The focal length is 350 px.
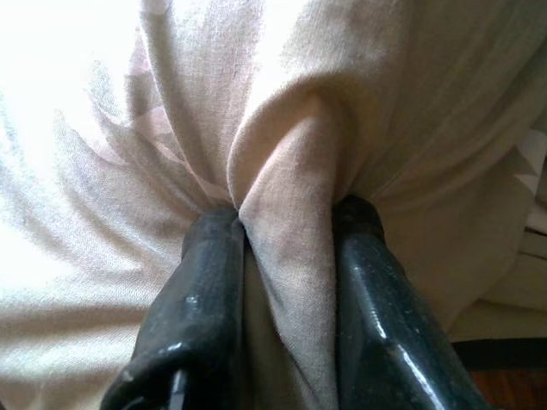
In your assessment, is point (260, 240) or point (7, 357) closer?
point (260, 240)

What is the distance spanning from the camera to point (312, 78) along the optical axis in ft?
0.203

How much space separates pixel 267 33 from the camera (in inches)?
2.62

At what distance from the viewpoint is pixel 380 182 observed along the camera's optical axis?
8.8 centimetres

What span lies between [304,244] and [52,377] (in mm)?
93

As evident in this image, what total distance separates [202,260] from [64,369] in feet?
0.247

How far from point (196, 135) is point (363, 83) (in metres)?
0.039

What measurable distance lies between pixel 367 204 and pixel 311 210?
0.018 meters

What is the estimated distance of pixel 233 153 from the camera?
0.239 feet

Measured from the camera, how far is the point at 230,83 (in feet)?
0.242

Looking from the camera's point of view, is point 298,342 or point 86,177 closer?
point 298,342

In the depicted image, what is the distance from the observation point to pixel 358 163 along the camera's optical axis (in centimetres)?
7.6

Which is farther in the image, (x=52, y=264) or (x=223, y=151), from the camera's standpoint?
(x=52, y=264)

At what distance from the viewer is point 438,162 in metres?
0.096

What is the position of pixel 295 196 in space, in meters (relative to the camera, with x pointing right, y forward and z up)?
(0.004, 0.068, 0.002)

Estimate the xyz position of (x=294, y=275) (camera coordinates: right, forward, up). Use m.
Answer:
(0.004, 0.069, -0.014)

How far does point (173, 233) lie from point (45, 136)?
0.053m

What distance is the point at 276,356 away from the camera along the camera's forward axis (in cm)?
6.9

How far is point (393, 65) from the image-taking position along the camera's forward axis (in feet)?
0.216

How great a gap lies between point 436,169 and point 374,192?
0.023 meters

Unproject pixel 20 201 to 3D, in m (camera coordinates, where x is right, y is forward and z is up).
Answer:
(-0.083, 0.112, 0.001)
